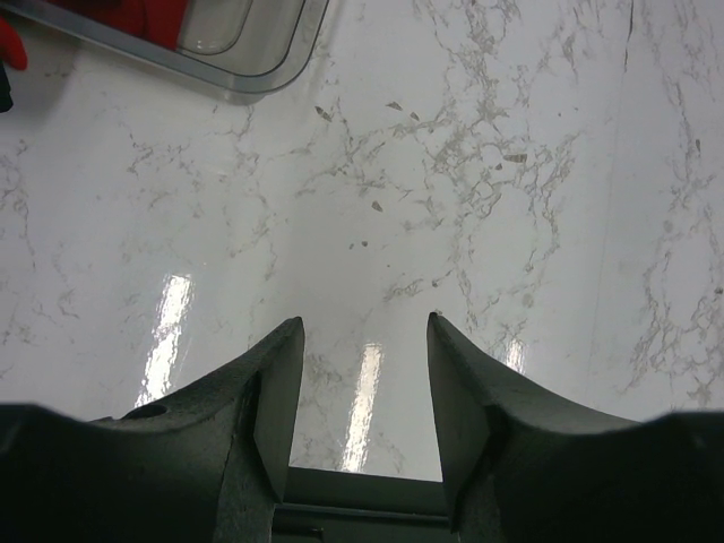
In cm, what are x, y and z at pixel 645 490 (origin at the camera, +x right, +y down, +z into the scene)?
(2.4, 1.9, 3.8)

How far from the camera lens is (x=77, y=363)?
0.999 ft

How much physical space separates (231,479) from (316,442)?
29.2 centimetres

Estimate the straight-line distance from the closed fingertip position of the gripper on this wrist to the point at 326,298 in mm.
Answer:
210

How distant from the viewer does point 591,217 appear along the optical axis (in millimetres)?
436

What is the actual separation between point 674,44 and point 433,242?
1.237 feet

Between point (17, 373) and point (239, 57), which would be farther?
point (239, 57)

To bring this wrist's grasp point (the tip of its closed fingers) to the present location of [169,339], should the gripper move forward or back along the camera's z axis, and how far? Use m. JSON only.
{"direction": "forward", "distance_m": 0.173}

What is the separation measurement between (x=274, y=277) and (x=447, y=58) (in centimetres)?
25.5

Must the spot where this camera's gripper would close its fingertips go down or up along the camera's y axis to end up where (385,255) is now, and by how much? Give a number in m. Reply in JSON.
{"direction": "up", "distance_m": 0.034}

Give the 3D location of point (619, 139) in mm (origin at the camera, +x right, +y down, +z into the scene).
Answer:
(260, -138, 454)

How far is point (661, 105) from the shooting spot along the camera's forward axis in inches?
18.69

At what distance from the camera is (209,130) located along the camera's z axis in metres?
0.340

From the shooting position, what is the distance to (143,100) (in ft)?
1.076

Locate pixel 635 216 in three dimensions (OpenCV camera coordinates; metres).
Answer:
(0.275, -0.058, 0.453)

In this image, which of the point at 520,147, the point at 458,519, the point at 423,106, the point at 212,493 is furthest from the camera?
the point at 520,147

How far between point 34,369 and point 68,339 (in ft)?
0.090

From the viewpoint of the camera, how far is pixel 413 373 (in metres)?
0.373

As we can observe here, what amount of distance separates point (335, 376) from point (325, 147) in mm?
186

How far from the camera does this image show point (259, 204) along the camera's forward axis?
347mm

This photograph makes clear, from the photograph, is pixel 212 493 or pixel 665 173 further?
pixel 665 173

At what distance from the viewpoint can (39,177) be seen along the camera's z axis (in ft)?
1.003

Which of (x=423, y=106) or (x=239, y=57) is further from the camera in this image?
(x=423, y=106)

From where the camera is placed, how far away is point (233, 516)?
75 mm

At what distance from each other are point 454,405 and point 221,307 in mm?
264

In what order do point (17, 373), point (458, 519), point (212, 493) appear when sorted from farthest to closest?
point (17, 373), point (458, 519), point (212, 493)

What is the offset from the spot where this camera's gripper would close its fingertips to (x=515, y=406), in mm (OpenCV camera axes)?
(27, 5, -73)
